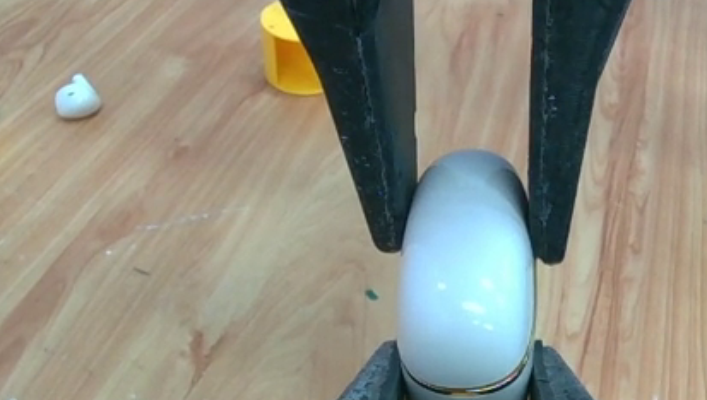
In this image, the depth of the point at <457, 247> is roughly 4.5 in.
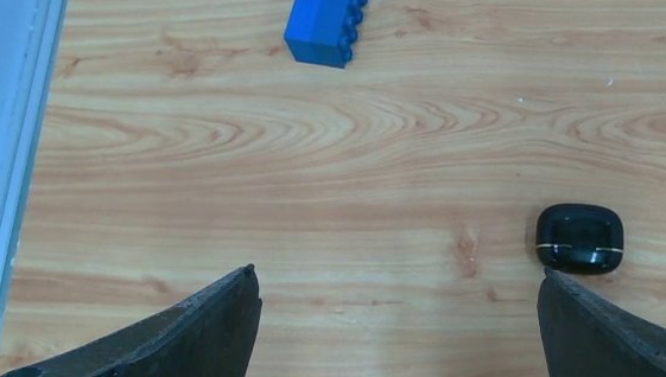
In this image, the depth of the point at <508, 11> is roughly 14.7 in.
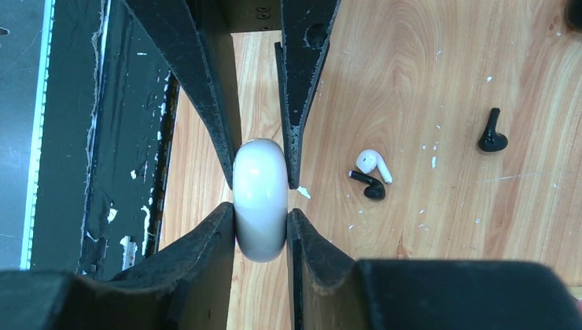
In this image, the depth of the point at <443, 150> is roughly 10.1 in.
